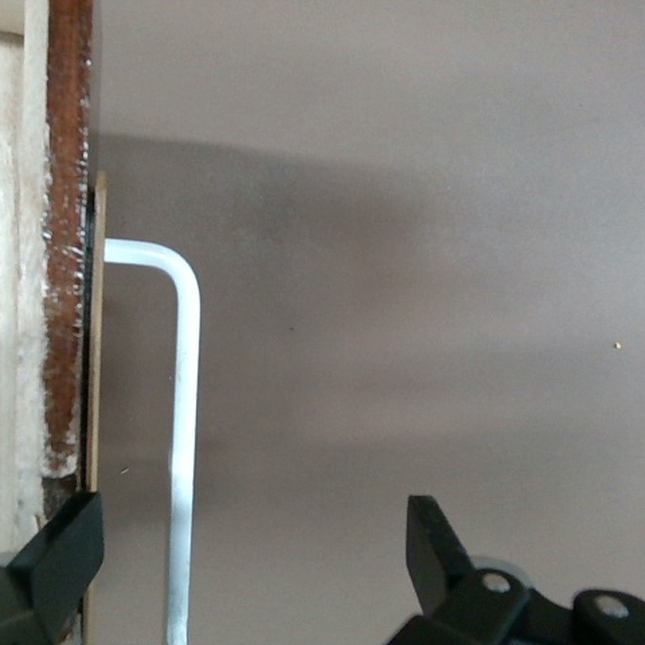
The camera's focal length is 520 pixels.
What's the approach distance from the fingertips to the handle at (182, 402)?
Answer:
14.6 centimetres
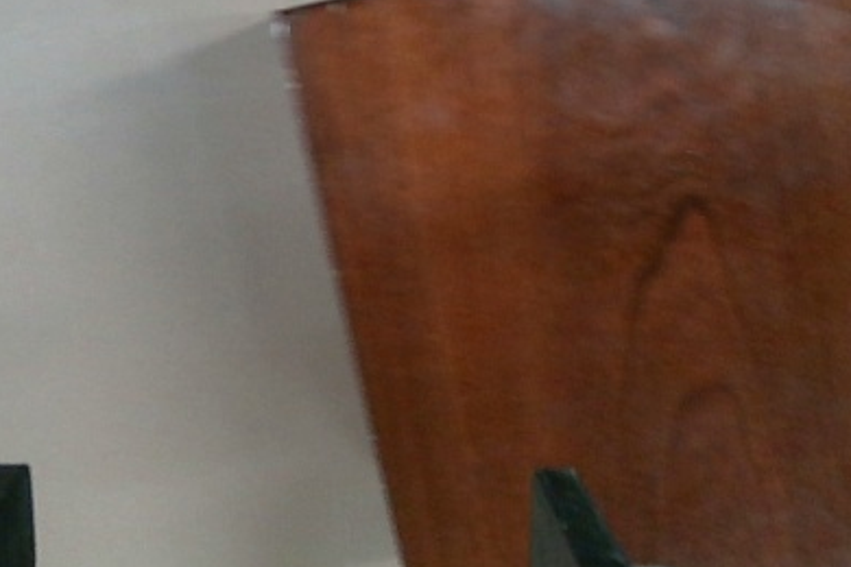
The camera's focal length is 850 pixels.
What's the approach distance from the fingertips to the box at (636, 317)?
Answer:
21.2 centimetres
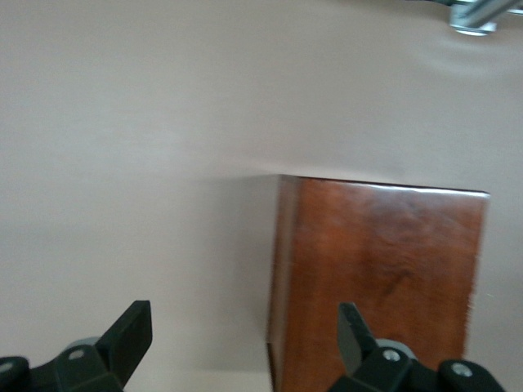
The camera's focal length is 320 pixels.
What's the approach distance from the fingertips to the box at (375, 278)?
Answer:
25.2 centimetres
